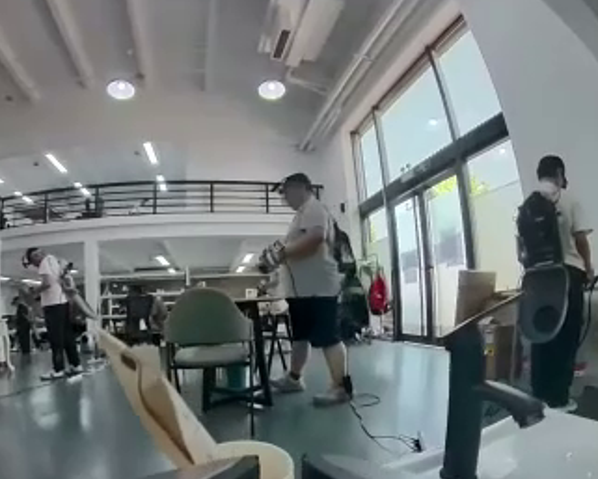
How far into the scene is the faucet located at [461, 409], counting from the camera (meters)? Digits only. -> 0.24
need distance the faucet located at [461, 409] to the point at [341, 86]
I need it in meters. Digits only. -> 6.21
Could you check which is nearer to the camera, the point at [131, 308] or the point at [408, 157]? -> point at [131, 308]
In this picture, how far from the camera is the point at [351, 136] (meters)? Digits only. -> 6.56
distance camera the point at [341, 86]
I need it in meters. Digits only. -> 5.52
